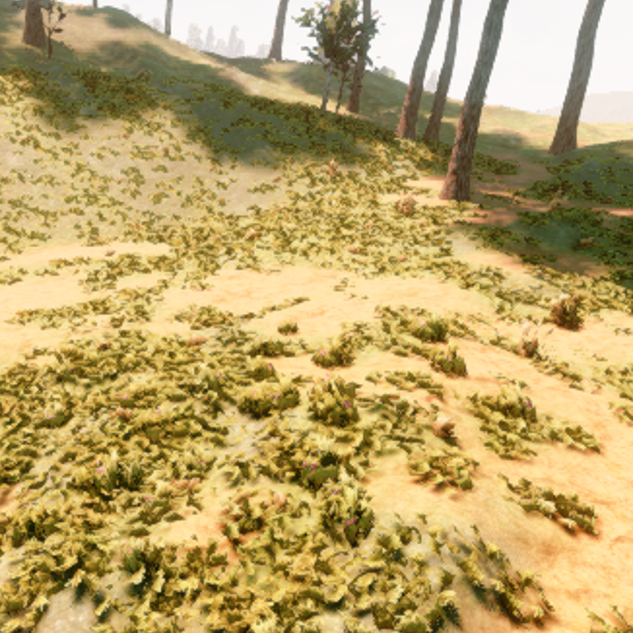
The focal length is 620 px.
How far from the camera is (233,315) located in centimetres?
1531

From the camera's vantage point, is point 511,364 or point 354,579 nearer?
point 354,579

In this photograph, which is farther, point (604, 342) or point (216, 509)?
point (604, 342)

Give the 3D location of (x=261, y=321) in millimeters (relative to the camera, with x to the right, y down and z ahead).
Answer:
(-1282, 163, 13860)

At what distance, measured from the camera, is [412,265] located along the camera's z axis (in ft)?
64.8

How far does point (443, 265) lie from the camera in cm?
1892

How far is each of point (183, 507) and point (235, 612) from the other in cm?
177

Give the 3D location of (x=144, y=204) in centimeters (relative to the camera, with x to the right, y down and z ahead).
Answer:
(-716, -448, 2569)

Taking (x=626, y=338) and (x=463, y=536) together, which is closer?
(x=463, y=536)

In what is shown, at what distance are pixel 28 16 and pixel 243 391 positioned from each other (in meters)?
35.6

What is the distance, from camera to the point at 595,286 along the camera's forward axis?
1805 centimetres

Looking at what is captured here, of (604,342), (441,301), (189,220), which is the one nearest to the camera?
(604,342)

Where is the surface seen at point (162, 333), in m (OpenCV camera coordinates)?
(-3.62, 0.41, 14.17)

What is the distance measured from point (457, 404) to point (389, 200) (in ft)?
55.0

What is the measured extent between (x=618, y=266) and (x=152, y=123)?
20.8m

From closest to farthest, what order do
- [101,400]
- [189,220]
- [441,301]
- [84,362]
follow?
[101,400] < [84,362] < [441,301] < [189,220]

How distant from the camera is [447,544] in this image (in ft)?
21.9

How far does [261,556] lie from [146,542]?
136cm

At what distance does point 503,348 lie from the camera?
13913 mm

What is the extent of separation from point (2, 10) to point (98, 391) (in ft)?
136

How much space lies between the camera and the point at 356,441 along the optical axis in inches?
349

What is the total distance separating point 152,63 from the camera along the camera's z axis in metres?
37.0

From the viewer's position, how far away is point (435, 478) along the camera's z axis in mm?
7981
